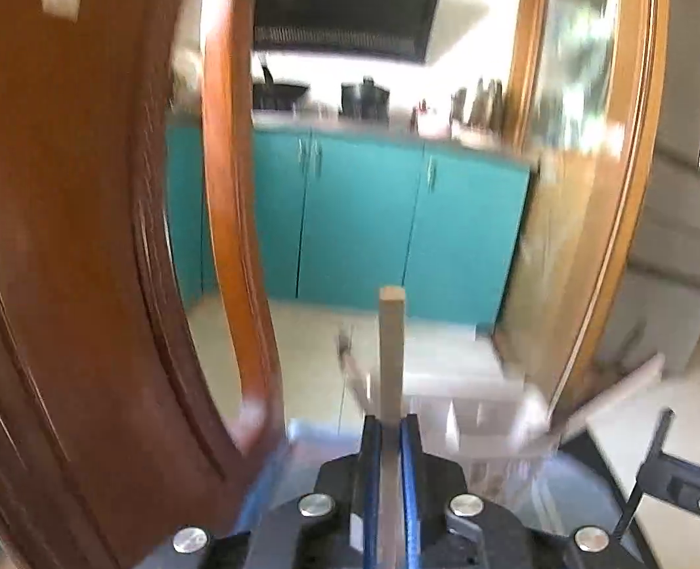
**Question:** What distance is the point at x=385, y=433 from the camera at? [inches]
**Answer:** The point at x=385, y=433 sits about 4.1 inches away.

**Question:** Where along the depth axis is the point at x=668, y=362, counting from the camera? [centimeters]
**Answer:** I'd estimate 150.7 centimeters.

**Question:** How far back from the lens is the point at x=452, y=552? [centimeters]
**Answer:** 6.2 centimeters, roughly.

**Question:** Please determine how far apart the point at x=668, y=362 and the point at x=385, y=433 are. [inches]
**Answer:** About 82.8 inches.

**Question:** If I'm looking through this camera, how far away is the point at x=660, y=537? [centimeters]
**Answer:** That's 74.3 centimeters.

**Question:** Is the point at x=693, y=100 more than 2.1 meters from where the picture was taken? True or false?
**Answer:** false

